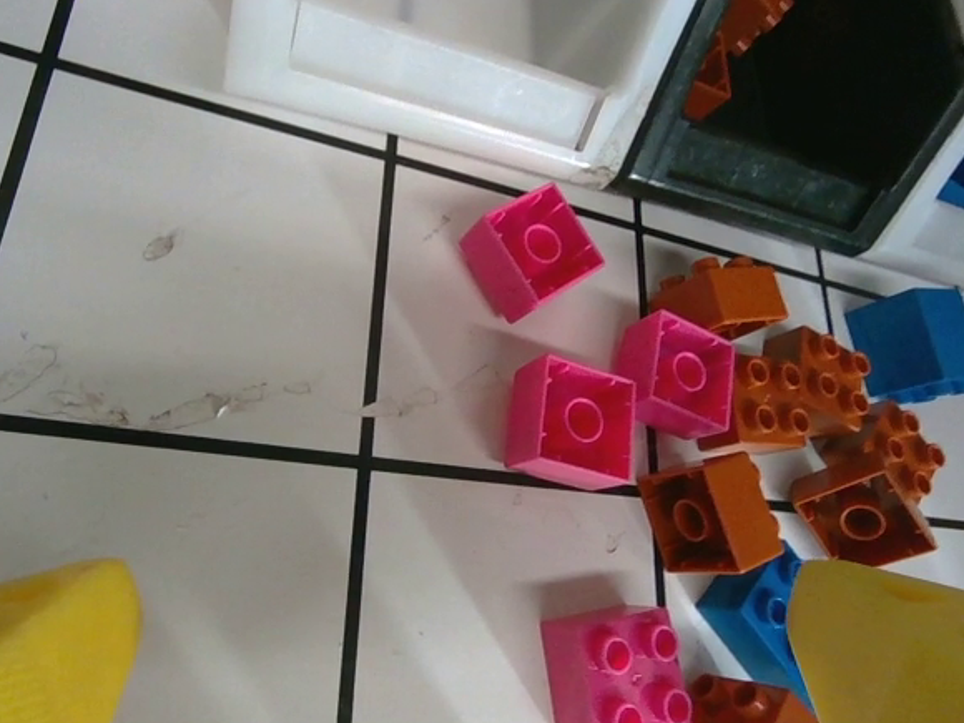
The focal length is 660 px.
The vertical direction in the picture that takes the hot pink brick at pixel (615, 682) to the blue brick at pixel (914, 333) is up.
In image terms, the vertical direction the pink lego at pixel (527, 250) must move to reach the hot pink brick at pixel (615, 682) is down.
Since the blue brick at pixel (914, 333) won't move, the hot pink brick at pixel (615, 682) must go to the right in the image to meet it.
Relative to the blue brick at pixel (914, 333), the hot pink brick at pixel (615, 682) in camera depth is closer.
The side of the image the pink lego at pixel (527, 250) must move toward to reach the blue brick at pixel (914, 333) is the right.
